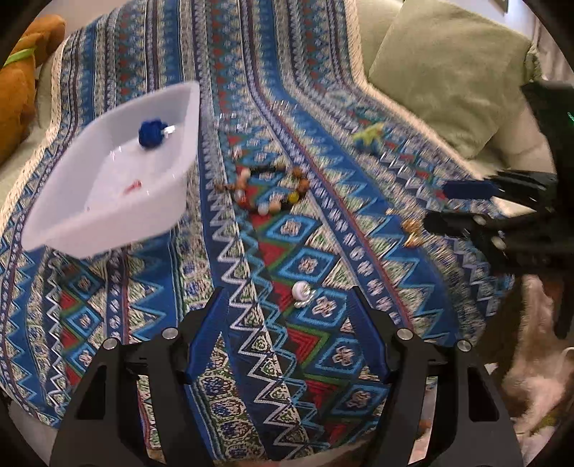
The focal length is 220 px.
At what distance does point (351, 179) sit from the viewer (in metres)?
0.224

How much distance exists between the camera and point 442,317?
13.6 cm

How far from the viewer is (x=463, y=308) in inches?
5.48

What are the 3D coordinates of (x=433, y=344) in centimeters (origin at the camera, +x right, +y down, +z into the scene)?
(5.6, 4.2, 6.2)

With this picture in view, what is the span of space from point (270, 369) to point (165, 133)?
0.355 metres

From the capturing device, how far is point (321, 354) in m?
0.127

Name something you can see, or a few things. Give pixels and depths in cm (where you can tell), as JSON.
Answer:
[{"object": "red band", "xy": [132, 186]}, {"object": "white plastic bin", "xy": [169, 201], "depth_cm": 13.8}, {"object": "green cushion", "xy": [452, 72]}, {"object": "beaded bracelet", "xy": [273, 194]}]

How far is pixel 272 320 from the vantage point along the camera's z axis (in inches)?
5.52

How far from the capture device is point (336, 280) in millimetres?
158

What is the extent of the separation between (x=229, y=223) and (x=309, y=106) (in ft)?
0.916

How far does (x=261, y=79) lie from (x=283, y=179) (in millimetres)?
316

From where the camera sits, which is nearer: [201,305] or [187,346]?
[187,346]

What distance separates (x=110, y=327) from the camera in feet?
0.413

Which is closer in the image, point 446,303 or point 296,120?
point 446,303

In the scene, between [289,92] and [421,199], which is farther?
[289,92]

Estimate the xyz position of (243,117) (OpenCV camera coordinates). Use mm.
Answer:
(-68, -184, 311)

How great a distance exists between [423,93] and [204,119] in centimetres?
41.0

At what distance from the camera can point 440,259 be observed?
165mm
